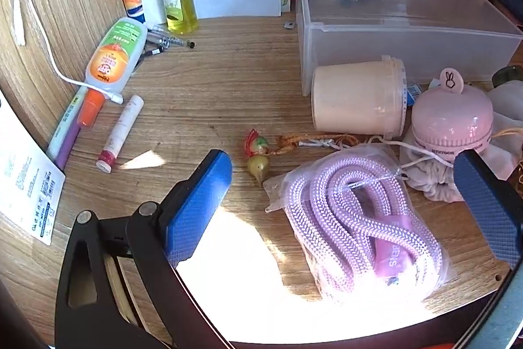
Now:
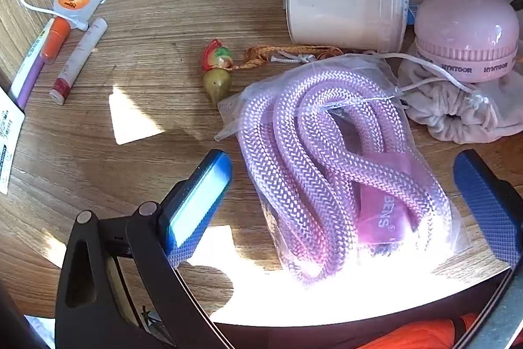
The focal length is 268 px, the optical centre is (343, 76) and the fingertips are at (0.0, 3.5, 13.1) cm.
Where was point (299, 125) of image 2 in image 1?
[330, 200]
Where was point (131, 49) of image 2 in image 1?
[172, 129]
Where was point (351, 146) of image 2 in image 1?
[367, 212]
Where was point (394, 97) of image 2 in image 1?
[397, 174]
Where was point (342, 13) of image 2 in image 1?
[355, 108]
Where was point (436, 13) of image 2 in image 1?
[427, 109]
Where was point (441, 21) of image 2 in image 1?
[431, 117]
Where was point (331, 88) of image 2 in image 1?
[351, 172]
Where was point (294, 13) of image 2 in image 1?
[318, 110]
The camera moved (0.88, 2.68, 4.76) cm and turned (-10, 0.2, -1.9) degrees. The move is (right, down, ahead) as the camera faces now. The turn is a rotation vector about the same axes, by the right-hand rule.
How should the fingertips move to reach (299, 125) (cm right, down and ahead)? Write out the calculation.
Match in image 1: (330, 200)
Lens distortion: small
Corrected for the turn = (330, 200) rotated by (10, -0.2, 1.9) degrees = (327, 147)
Parallax in x = 327 - 299 = 28 px
Pixels from centre = 327 - 343 = -16 px
Depth = (focal length × move right - pixels from centre × move ahead) / parallax = (268 × 0.88 - (-16) × 4.76) / 28 = (235.84 - (-76.16)) / 28 = 312 / 28 = 11.1 cm
Right of the camera = (x - centre x) × depth / focal length = (299 - 343) × 11.1 / 268 = -1.8 cm
Down from the camera = (y - centre y) × depth / focal length = (125 - 76) × 11.1 / 268 = 2.0 cm
Offset = (right, down, depth) - fingertips = (-1.8, 2.0, 11.1) - (0.0, 3.5, 13.1) = (-1.8, -1.5, -2.0) cm
Between the fingers? no
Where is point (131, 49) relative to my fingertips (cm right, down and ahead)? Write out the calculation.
Match in image 1: (172, 129)
Lens distortion: too large to triangulate
Estimated depth ≈ 15.9 cm
Right of the camera ≈ -16.4 cm
Down from the camera ≈ -2.1 cm
Offset = (right, down, depth) - fingertips = (-16.4, -2.1, 15.9) - (0.0, 3.5, 13.1) = (-16.4, -5.6, 2.8) cm
Between the fingers? no
